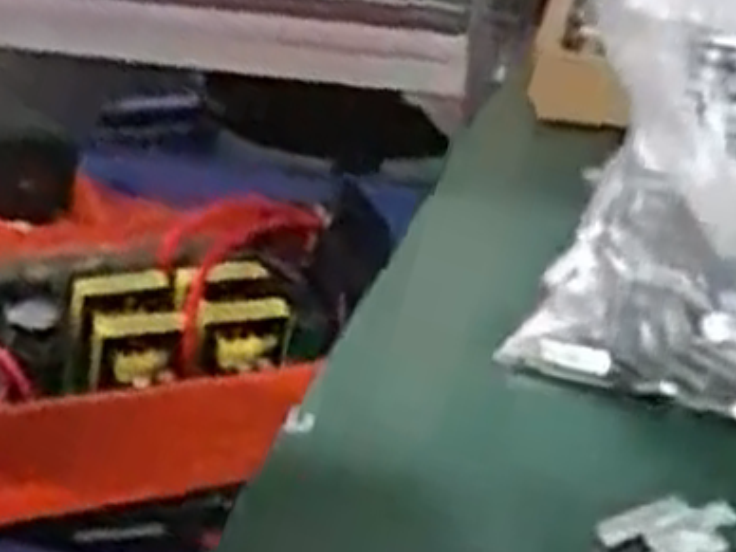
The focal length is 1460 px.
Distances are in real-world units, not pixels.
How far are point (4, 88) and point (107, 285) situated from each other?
0.31m

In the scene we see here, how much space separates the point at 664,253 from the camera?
1.421 feet

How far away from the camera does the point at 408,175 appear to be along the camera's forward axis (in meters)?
0.83

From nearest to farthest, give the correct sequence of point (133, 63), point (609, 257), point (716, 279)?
point (716, 279)
point (609, 257)
point (133, 63)

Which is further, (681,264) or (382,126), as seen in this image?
(382,126)

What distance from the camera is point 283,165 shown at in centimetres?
88.1

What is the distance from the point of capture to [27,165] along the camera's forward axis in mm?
880

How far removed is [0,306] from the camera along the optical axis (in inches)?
25.15

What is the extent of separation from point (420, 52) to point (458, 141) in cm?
5.4

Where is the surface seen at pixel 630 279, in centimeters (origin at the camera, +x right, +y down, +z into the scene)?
(8.2, 0.1, 45.2)

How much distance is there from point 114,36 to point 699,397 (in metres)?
0.52

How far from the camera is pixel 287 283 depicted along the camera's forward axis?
0.70 metres

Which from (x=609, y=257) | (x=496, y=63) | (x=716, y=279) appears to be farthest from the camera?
(x=496, y=63)

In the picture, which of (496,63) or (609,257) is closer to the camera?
(609,257)

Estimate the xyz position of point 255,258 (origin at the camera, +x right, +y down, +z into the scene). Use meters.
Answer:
(-0.054, -0.008, 0.704)

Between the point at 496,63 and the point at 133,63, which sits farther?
the point at 133,63

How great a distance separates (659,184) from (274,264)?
0.30 metres

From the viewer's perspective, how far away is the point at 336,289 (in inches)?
27.50

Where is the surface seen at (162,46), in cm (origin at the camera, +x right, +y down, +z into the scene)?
(-12.0, -13.4, 86.1)

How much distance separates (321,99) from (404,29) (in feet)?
0.24

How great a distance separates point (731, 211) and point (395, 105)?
46.7 cm

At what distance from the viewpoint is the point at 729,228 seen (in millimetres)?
401

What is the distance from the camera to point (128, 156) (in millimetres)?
920
